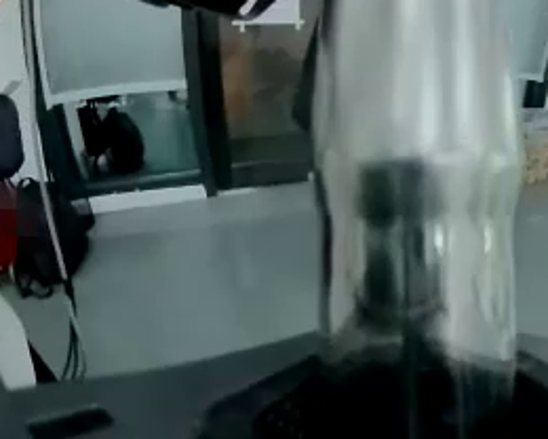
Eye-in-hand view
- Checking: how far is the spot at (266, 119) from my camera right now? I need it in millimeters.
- About 1952 mm.
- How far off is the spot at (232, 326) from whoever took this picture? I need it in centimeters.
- About 131 cm.
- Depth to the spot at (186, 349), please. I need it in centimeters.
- About 126 cm.
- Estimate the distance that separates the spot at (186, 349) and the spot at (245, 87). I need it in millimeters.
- About 1359 mm.
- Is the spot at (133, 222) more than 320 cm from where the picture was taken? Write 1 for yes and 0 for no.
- 0
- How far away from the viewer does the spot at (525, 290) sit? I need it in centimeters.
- About 109 cm.
